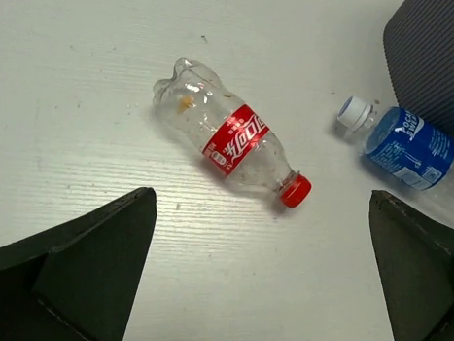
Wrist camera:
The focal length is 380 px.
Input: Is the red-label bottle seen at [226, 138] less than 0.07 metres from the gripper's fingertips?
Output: no
